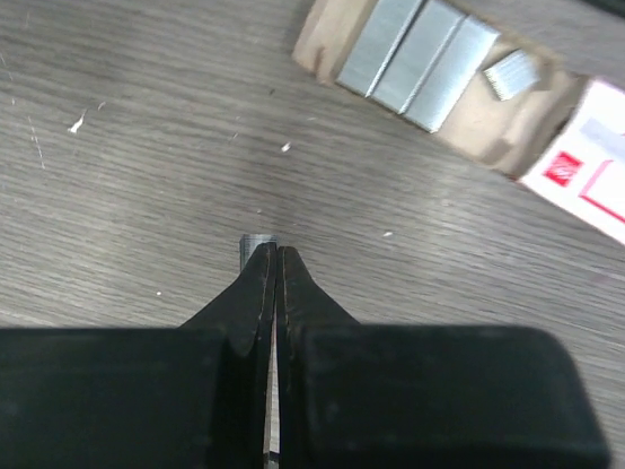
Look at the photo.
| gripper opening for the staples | 12 mm |
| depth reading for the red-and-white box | 141 mm |
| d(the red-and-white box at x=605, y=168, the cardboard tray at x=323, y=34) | 101 mm |
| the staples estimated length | 36 mm |
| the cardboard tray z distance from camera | 146 mm |
